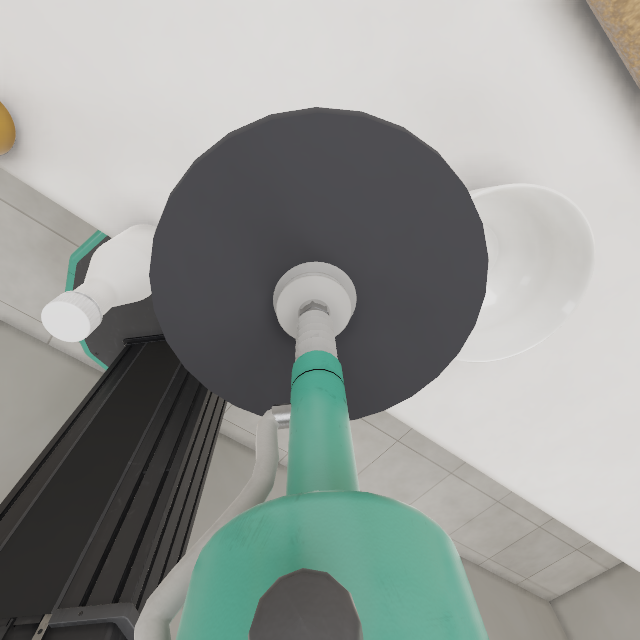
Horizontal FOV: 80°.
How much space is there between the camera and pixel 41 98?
1.165 ft

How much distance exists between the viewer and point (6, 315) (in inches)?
48.86

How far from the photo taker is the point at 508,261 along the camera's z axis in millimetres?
431

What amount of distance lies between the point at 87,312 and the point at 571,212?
40.5 cm

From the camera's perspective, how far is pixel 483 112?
373mm

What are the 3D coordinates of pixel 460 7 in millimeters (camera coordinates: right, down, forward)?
(123, -274, 334)

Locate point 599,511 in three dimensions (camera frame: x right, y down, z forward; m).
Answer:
(0.491, 0.336, 0.669)

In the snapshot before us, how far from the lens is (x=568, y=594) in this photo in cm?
213.5

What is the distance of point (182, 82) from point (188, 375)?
2.058ft

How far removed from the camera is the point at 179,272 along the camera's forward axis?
182mm

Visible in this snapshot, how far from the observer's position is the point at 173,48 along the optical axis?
1.118 feet

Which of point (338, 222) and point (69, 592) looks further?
point (69, 592)

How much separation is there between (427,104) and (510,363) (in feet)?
1.12

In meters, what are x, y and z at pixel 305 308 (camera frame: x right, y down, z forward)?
(-0.006, -0.005, 0.170)

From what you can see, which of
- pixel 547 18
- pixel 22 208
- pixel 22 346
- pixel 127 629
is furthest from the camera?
pixel 22 346

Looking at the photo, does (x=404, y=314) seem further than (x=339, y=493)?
Yes

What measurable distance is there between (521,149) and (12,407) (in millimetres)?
1337

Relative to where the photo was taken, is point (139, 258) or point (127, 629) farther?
point (127, 629)

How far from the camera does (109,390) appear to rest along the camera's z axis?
0.83 meters

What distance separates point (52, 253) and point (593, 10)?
4.365 feet

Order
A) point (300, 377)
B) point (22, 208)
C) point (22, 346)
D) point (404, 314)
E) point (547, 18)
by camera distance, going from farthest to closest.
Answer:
point (22, 346)
point (22, 208)
point (547, 18)
point (404, 314)
point (300, 377)

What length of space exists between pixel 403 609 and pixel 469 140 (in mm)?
423

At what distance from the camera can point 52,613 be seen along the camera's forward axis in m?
0.44
